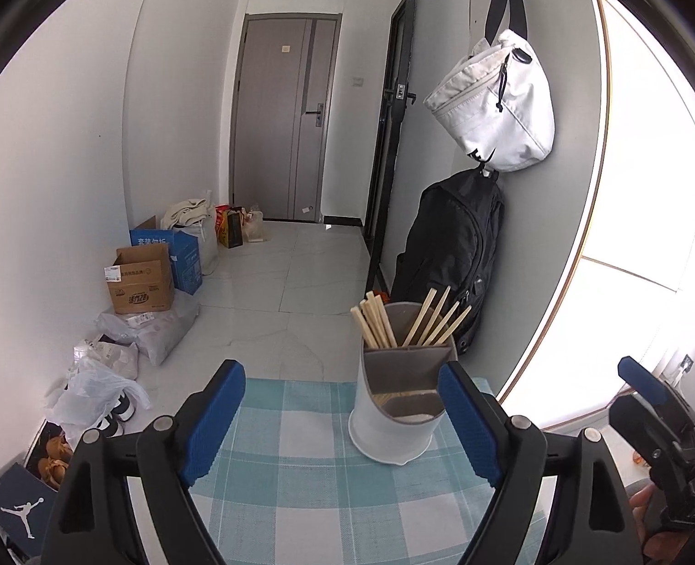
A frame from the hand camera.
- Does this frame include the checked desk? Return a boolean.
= true
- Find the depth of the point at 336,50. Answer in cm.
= 179.0
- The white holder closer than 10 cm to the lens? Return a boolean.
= false
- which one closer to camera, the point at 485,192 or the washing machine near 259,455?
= no washing machine in this image
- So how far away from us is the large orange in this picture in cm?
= not in the image
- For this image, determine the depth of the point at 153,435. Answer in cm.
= 5.7
